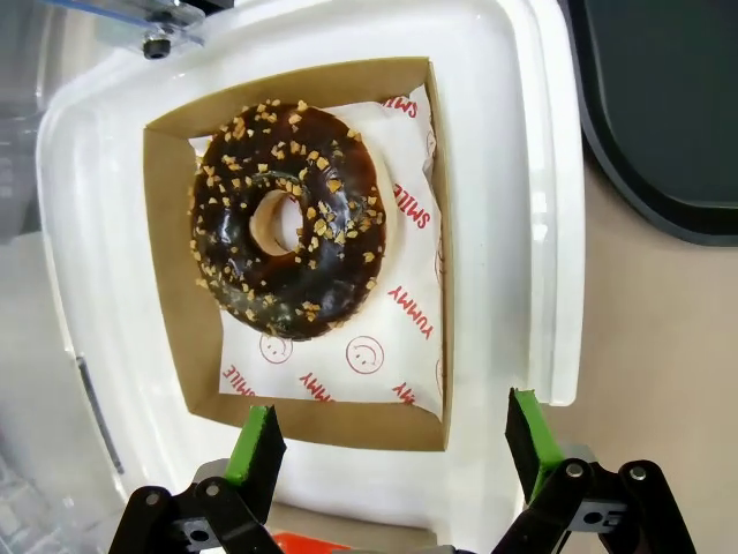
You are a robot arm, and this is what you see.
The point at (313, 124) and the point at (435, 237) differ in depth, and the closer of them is the point at (313, 124).
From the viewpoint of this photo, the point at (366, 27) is 0.15 m away.
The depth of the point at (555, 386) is 0.14 m.
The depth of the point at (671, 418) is 0.15 m.
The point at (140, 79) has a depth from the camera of 0.18 m.
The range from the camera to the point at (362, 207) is 0.14 m.
